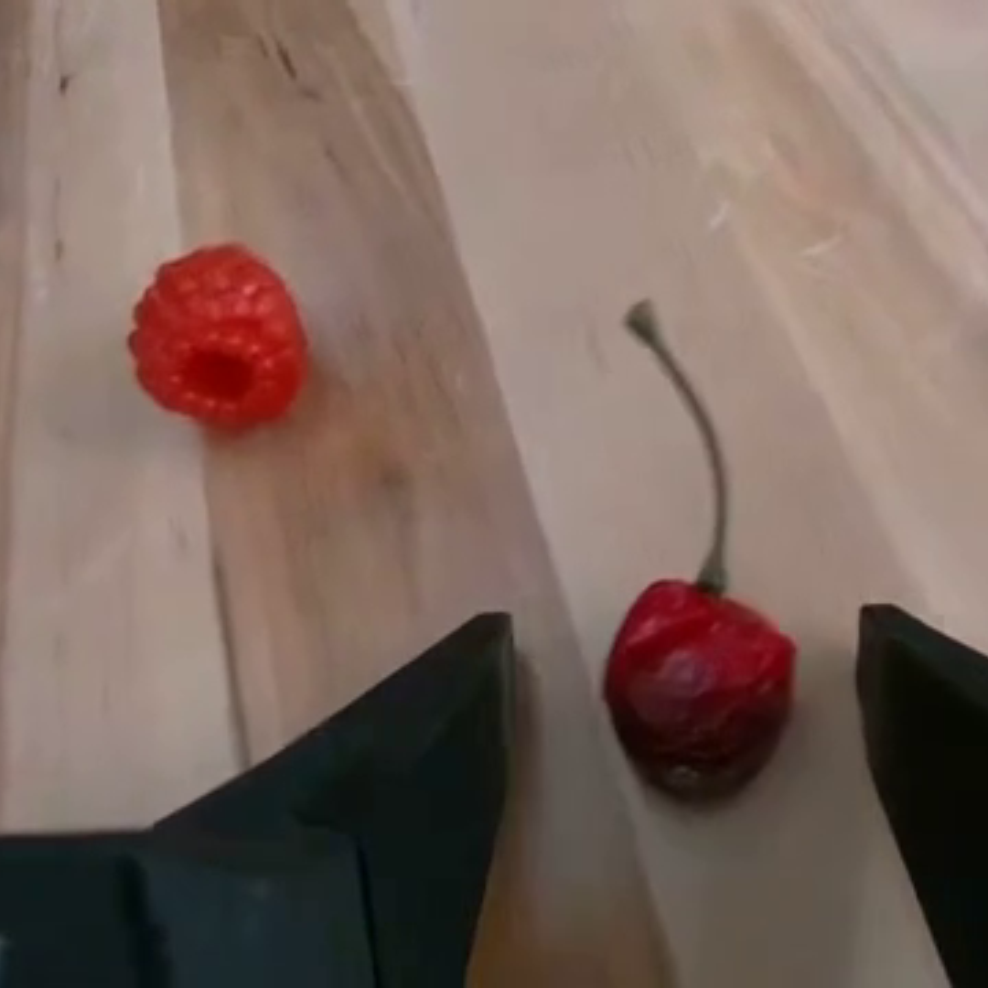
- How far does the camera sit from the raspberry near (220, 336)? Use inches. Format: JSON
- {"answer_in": 4.6}
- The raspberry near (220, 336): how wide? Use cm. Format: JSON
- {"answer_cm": 2.2}
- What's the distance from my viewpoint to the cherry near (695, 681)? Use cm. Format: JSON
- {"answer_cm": 9.6}
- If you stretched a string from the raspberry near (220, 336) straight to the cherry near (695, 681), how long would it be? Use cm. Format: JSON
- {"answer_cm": 7.6}
